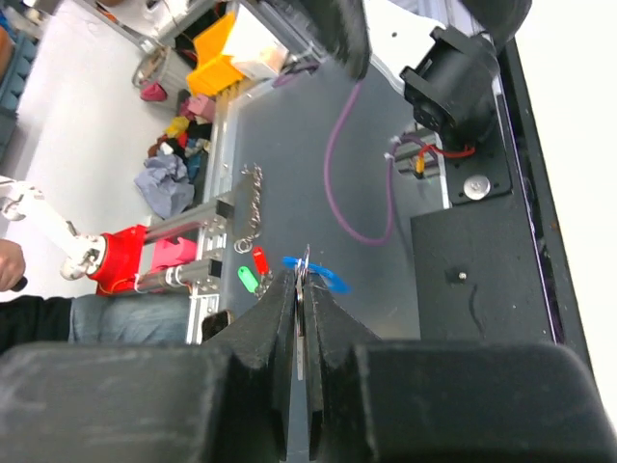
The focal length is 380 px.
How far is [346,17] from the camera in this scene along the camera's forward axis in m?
0.10

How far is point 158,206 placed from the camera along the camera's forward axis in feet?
7.83

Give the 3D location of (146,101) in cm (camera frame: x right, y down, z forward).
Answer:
(-110.1, -88.1, 258.8)

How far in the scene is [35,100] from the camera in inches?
80.41

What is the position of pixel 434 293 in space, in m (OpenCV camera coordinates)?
(0.152, 0.076, 0.450)

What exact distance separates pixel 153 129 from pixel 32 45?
0.78 m

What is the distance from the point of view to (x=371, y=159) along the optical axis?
0.57m

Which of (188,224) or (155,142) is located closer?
(188,224)

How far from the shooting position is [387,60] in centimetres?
38.7

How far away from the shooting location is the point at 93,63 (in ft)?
7.74

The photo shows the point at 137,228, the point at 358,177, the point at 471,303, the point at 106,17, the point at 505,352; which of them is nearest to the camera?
the point at 505,352

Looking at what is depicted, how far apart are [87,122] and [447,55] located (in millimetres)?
2402

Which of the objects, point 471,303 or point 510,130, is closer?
point 471,303

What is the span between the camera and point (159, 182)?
230.8 centimetres

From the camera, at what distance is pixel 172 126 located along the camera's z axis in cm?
248.9

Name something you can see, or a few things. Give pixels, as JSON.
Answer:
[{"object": "keyring", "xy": [306, 257]}]

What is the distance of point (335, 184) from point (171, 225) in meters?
0.42

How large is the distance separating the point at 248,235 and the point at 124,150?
206.0 centimetres
